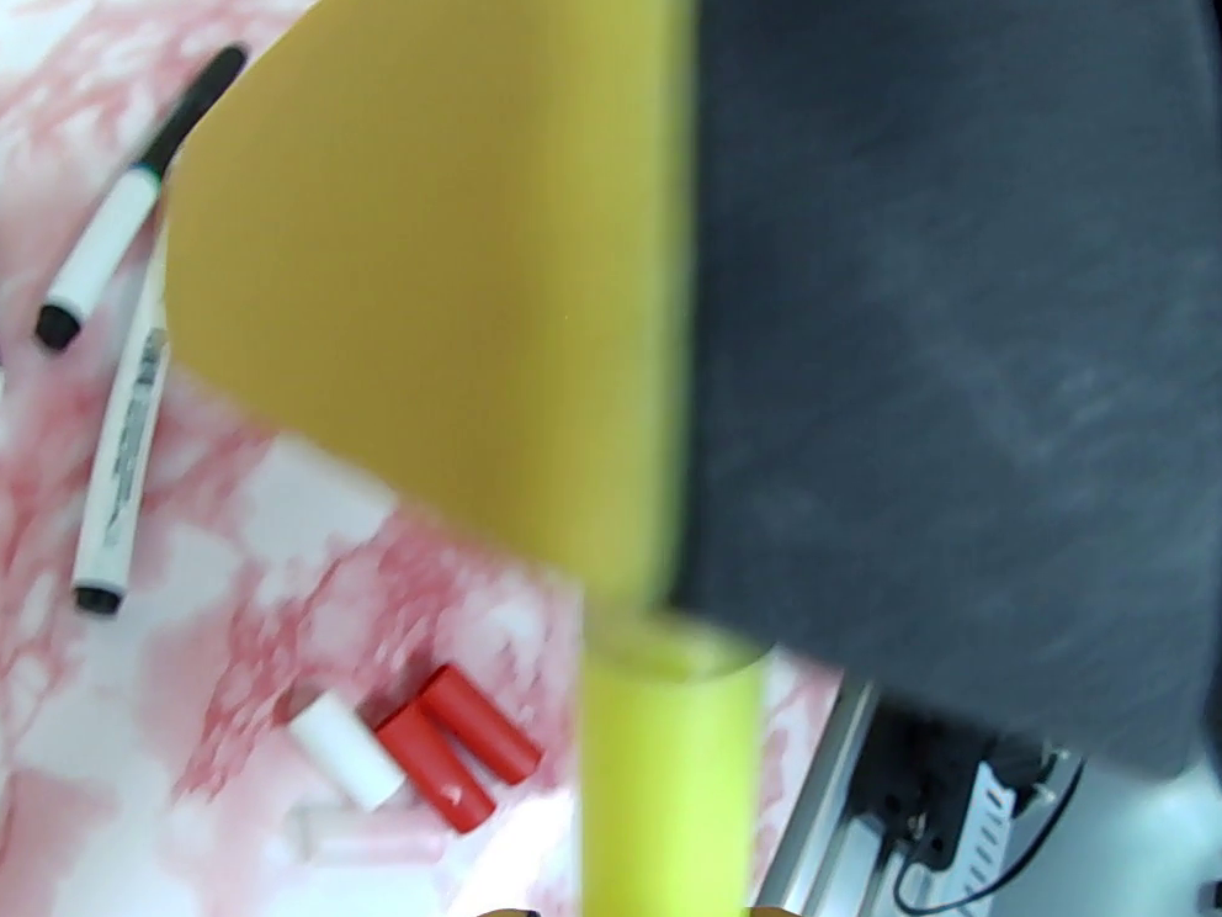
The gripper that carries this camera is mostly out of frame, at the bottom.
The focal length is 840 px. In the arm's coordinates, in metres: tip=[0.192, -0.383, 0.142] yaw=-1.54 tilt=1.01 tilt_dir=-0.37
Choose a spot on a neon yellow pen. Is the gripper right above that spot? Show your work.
Neon yellow pen: pixel (668, 784)
Where the gripper would land: (587, 915)
Offset right in the picture ~ -0.008 m (measured parallel to the ground, though from here the point appears right of the landing spot)
Offset up in the picture ~ 0.013 m
Picture right, in the arm's axes = (cos(yaw), sin(yaw)) = (cos(-1.54), sin(-1.54)) = (0.031, -1.000)
Picture up, in the arm's axes = (-sin(yaw), cos(yaw)) = (1.000, 0.031)
Move = offset right * picture right + offset up * picture up = -0.008 * (0.031, -1.000) + 0.013 * (1.000, 0.031) = (0.013, 0.008) m
Goal = tip + move = (0.192, -0.383) + (0.013, 0.008) = (0.205, -0.375) m
Distance to move = sqrt(0.013**2 + 0.008**2) = 0.015 m
Lined up (within 0.02 m)? 0.015 < 0.02, so yes
